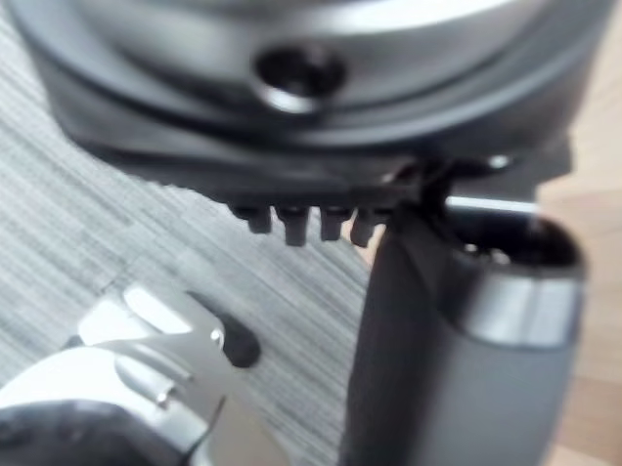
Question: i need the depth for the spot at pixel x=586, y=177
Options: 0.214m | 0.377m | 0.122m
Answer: 0.214m

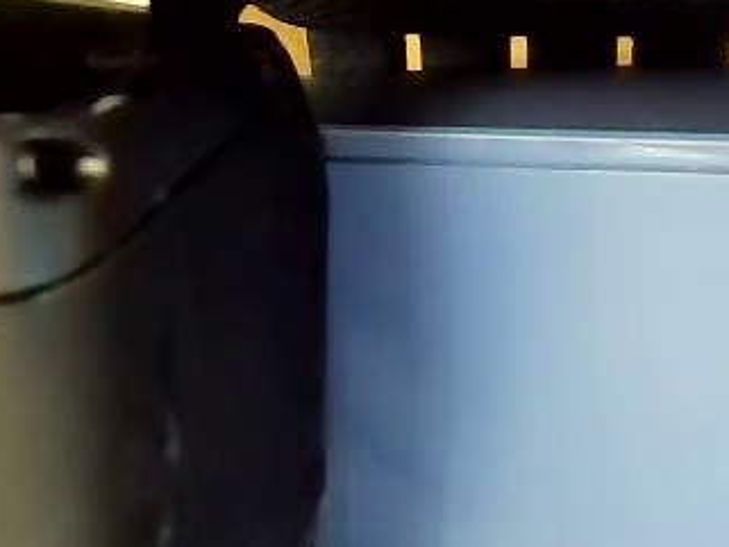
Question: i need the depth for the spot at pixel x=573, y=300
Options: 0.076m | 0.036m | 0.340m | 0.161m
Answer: 0.076m

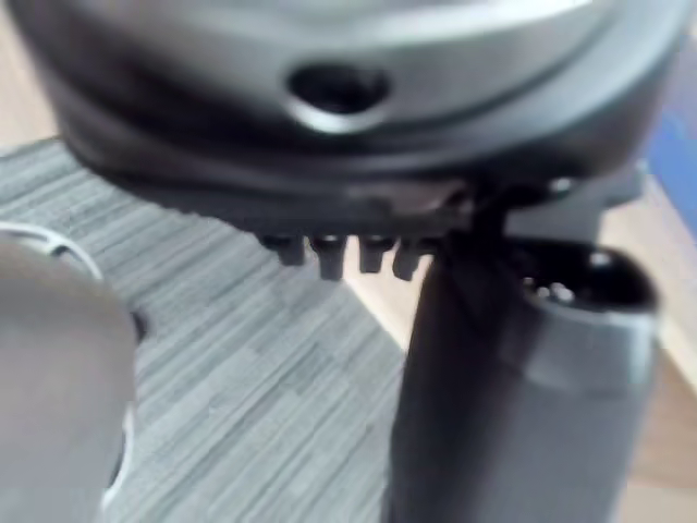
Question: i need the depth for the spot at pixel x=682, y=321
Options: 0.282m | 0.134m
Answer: 0.282m

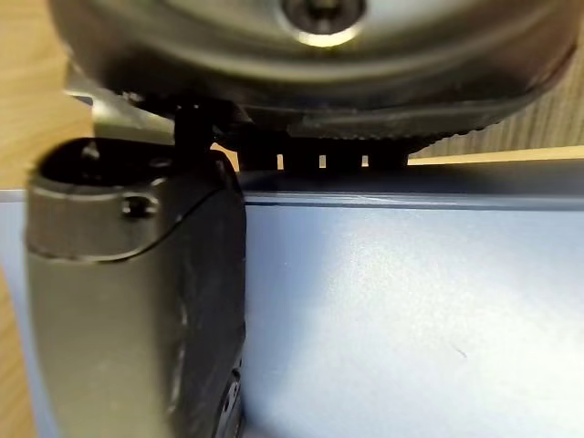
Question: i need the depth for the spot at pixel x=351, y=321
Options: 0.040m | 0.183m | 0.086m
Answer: 0.086m

